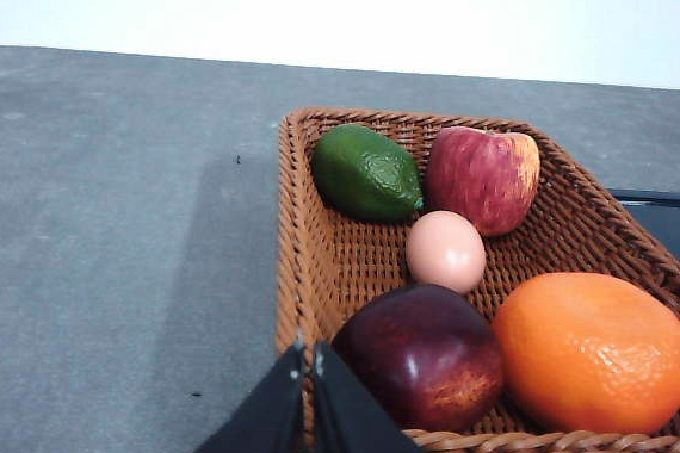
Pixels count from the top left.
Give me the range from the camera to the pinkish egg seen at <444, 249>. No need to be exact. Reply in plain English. 29 centimeters from the camera.
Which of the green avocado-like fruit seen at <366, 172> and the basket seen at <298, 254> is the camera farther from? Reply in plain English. The green avocado-like fruit is deeper.
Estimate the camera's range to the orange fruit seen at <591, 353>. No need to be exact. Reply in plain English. I'd say 21 centimeters.
